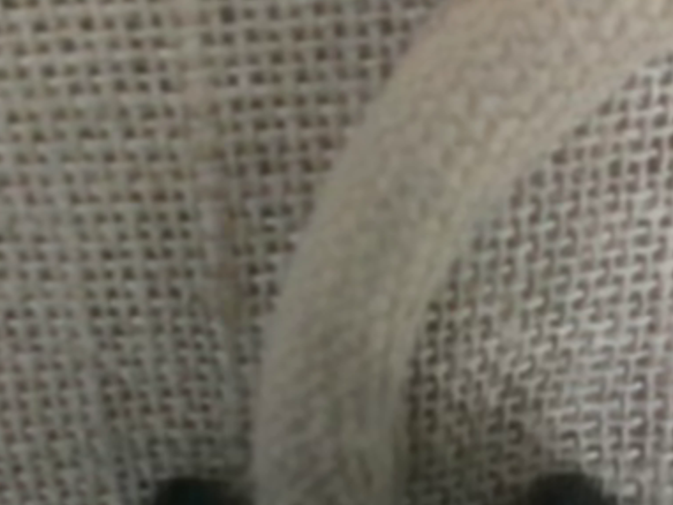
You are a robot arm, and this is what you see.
Point (324, 6) is at a depth of 0.094 m.
Point (43, 357) is at a depth of 0.103 m.
Point (7, 470) is at a depth of 0.107 m.
Point (265, 64) is at a depth of 0.095 m.
Point (41, 437) is at a depth of 0.106 m.
